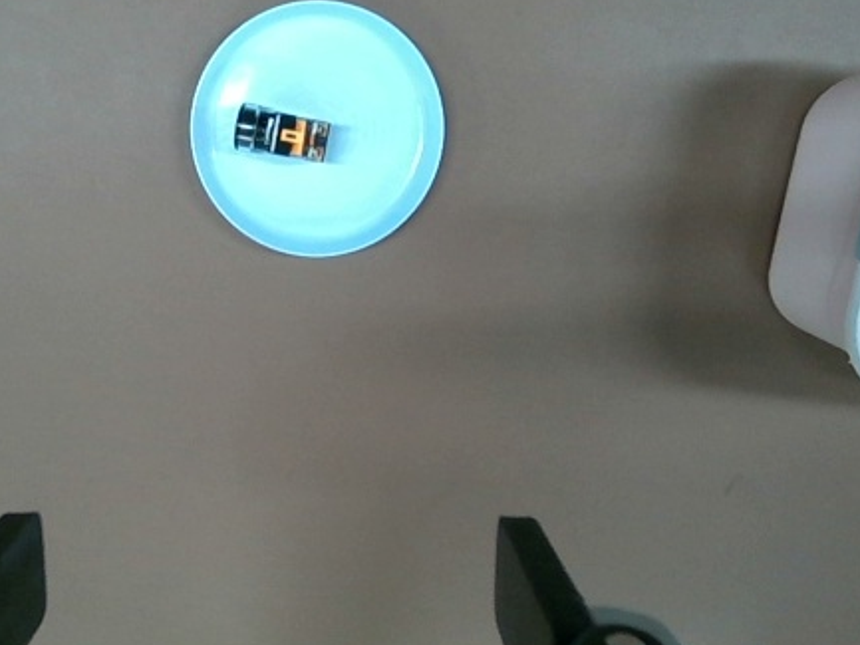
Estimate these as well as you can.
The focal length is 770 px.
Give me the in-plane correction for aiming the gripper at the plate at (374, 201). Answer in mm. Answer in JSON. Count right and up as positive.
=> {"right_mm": 52, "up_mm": 76}
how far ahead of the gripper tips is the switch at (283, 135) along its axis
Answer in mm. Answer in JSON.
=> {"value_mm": 393}
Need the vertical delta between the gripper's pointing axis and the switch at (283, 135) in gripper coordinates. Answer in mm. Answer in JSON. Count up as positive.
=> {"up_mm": 122}
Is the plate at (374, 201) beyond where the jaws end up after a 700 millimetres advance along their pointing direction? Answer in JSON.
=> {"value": false}
